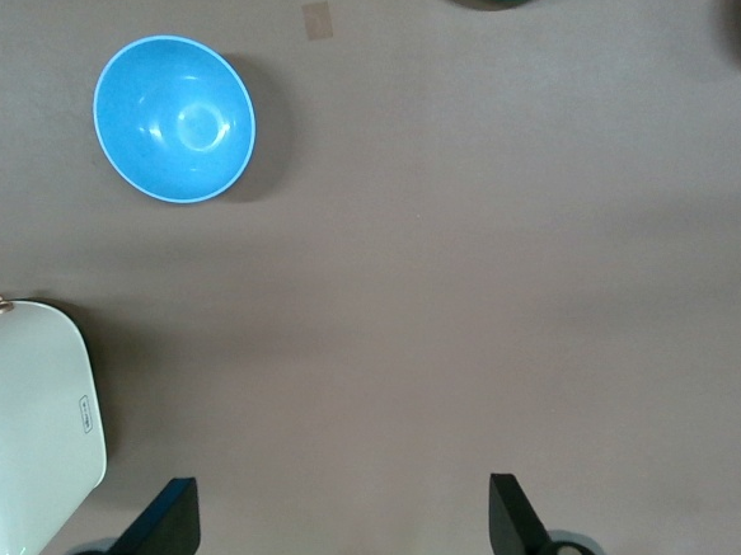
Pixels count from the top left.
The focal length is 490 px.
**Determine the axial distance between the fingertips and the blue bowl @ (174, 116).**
About 12.4in.

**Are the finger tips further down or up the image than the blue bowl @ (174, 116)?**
Down.

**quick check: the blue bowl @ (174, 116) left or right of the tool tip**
Left.

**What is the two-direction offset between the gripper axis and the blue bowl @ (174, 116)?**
Left by 7.1in and up by 8.1in.

